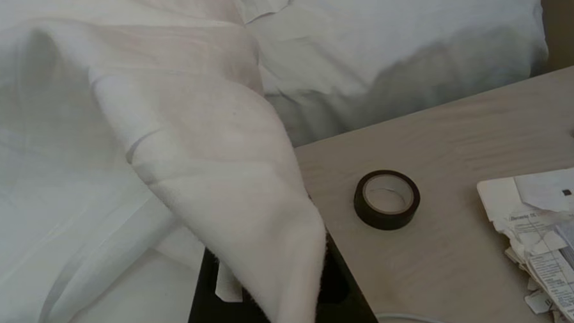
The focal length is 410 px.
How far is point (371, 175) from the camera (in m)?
0.392
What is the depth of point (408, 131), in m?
0.449
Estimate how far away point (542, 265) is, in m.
0.329
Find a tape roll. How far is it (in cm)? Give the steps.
Location: (386, 198)
Edge pixels: (356, 189), (415, 209)
Size in pixels = √((415 - 356)² + (209 - 189)²) = 62 px
Actual size ≈ 5.4 cm
Distance = focal length · actual size / size in pixels = 410 · 5.4 / 62 = 35.7 cm
